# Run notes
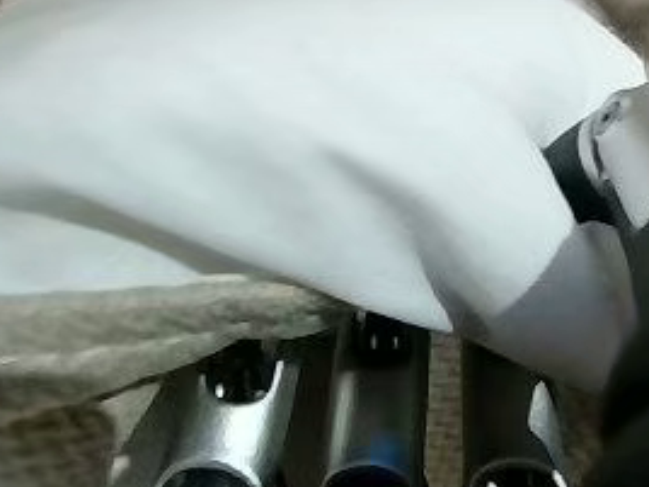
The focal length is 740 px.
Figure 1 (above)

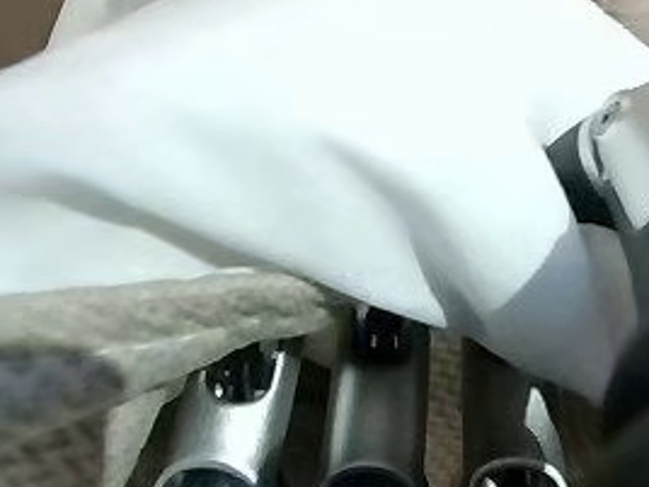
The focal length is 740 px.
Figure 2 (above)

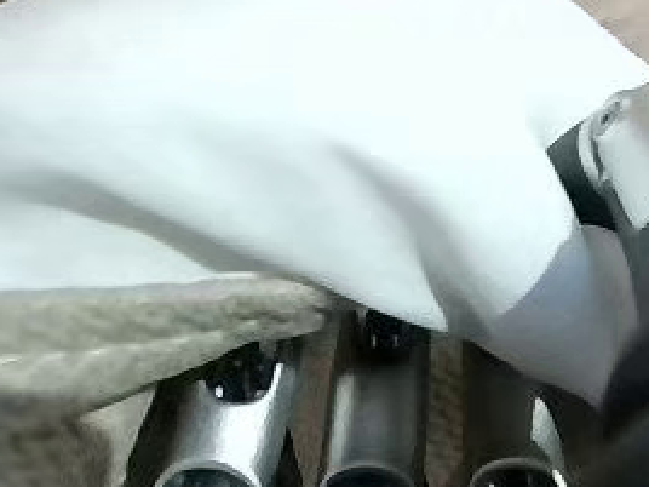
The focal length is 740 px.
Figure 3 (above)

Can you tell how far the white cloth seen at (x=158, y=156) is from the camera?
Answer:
I'd estimate 8.2 centimeters.
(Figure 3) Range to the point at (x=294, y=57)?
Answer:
The depth is 8.6 centimeters.
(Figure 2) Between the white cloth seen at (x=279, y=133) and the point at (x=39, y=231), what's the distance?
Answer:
Estimated: 2.7 centimeters.
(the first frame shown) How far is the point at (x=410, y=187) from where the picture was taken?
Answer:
Roughly 8.8 centimeters.
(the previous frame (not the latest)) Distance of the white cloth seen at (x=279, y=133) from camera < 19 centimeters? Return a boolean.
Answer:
true
